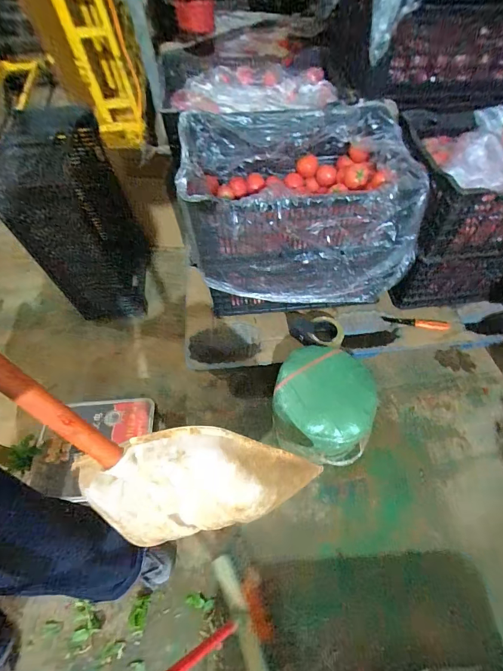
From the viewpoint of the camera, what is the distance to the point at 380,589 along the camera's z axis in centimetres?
90.3

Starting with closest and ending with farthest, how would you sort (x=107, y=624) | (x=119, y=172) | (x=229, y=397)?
(x=107, y=624) → (x=229, y=397) → (x=119, y=172)

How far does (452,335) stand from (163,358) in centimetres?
105.6

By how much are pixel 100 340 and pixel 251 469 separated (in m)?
1.05

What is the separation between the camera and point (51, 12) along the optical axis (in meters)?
1.40

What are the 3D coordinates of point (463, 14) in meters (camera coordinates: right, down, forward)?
(0.546, -0.818, 0.905)

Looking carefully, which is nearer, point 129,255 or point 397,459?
point 397,459

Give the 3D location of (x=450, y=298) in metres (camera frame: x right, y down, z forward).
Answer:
(0.708, -0.127, 1.180)

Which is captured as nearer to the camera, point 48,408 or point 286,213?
point 48,408

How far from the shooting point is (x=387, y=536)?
0.97 m

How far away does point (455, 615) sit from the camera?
0.83 meters

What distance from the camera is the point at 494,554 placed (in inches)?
35.23

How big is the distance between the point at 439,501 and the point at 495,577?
226 mm

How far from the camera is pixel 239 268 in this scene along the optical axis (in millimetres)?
1037

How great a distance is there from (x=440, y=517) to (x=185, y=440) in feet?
2.94

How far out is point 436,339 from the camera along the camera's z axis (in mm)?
1119

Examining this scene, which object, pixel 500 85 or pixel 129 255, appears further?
pixel 129 255

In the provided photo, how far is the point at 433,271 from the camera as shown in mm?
1052

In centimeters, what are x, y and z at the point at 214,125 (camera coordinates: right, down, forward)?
(-9.8, -58.8, 104.5)

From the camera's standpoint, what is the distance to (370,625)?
85.4cm

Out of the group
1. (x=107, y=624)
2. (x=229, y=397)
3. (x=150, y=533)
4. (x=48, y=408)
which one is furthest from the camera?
(x=229, y=397)

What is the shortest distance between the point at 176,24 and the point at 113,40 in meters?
0.76

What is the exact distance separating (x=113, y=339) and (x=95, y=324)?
0.11m
